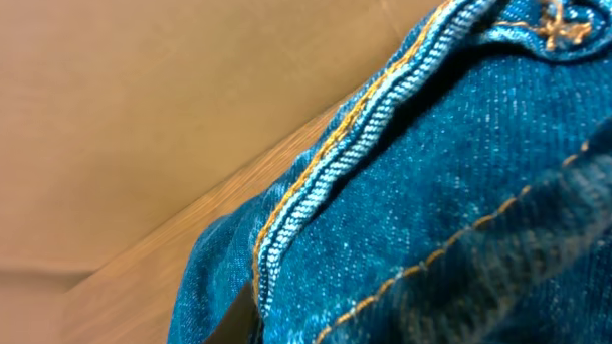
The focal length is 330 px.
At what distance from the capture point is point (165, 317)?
0.596m

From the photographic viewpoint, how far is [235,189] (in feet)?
2.022

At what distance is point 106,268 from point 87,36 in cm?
58.0

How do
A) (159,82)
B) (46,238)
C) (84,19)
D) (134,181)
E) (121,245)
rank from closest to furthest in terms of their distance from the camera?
1. (84,19)
2. (159,82)
3. (134,181)
4. (46,238)
5. (121,245)

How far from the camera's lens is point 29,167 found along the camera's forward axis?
0.479 m

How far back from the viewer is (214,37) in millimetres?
419

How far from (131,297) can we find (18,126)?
0.402 m

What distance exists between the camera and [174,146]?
536mm

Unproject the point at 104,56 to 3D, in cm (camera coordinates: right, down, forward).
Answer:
(-24.8, -14.2, 39.2)

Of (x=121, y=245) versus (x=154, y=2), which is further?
(x=121, y=245)

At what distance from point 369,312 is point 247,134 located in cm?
52.4

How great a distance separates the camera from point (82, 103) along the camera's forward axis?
0.428m

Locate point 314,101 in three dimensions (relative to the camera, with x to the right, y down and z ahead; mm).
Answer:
(14, -122, 559)

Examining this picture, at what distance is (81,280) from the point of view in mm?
779

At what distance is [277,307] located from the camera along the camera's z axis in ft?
0.221

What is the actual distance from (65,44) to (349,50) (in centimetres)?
37.2

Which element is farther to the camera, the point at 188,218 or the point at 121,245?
the point at 121,245

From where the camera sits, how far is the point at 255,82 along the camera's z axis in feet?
1.614

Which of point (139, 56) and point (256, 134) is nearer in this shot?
point (139, 56)

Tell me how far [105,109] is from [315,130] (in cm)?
31.9

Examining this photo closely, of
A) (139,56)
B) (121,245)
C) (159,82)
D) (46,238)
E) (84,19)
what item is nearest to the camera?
(84,19)

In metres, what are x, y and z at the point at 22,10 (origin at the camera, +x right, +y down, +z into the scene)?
(-0.297, -0.169, 0.332)

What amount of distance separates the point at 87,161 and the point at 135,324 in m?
0.339
